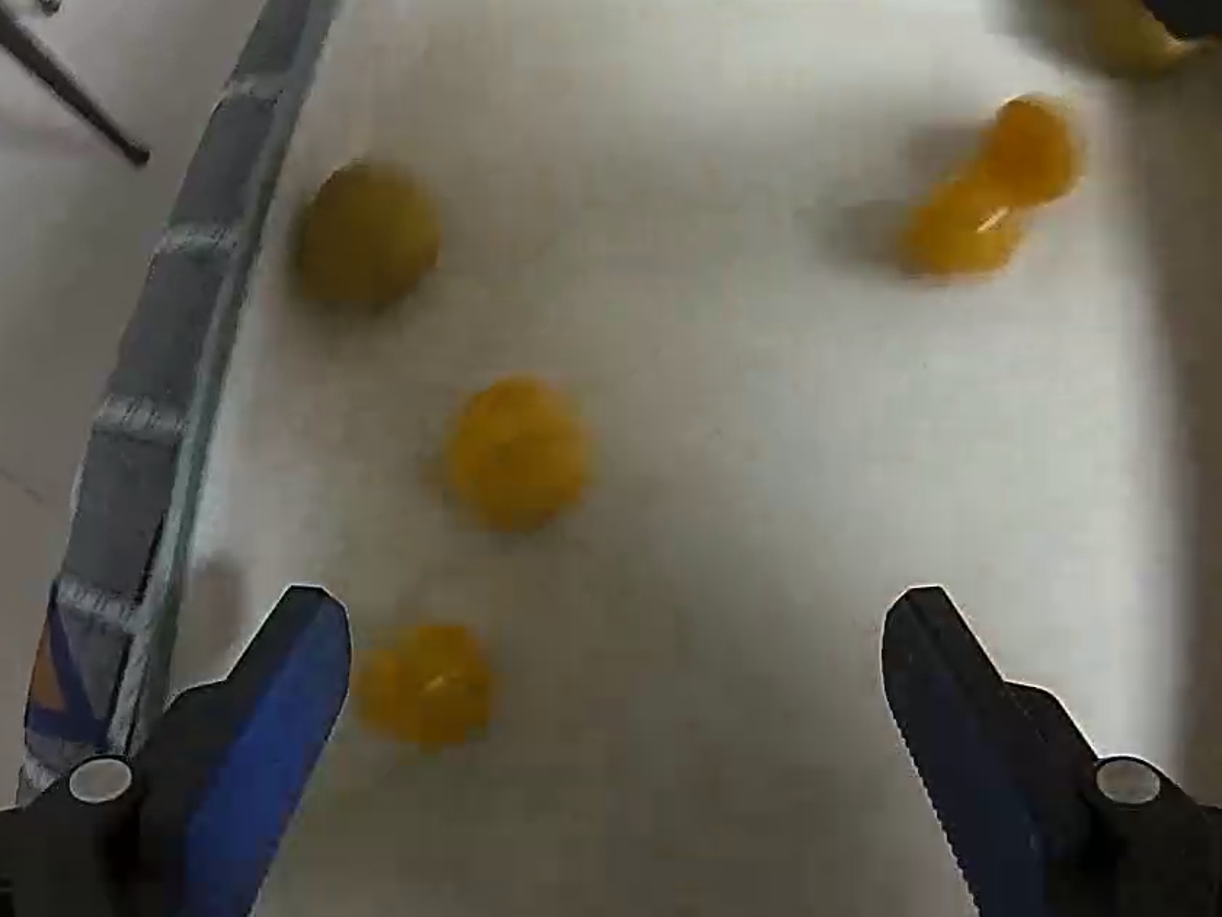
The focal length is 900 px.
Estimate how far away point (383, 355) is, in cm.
17.2
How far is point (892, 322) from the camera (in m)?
0.163
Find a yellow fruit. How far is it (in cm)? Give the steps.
Pixel: (520, 449)
Endpoints: (454, 495), (577, 414)
Size in the image = √((577 - 454)² + (495 - 414)²) = 147 px
True size ≈ 2.4 cm
Depth = focal length × true size / size in the image = 900 × 2.4 / 147 = 14.7 cm
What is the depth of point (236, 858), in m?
0.071
